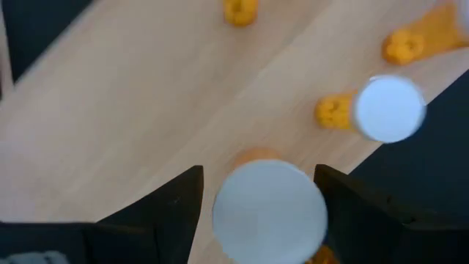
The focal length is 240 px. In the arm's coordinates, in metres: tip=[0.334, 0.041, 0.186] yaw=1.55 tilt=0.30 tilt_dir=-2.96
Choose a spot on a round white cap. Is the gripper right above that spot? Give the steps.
Round white cap: at (270, 209)
Where the gripper would land: (258, 173)
Error right in the image: about 0.004 m
Error up in the image: about -0.010 m
Image right, in the arm's axes = (cos(yaw), sin(yaw)) = (cos(1.55), sin(1.55)) = (0.021, 1.000)
Image up, in the arm's axes = (-sin(yaw), cos(yaw)) = (-1.000, 0.021)
Move = error right * image right + error up * image up = 0.004 * (0.021, 1.000) + (-0.010) * (-1.000, 0.021) = (0.010, 0.004) m
New position = tip + move = (0.334, 0.041) + (0.010, 0.004) = (0.344, 0.045) m
Distance to move = sqrt(0.010^2 + 0.004^2) = 0.011 m
Lined up (within 0.02 m)? 0.011 < 0.02, so yes
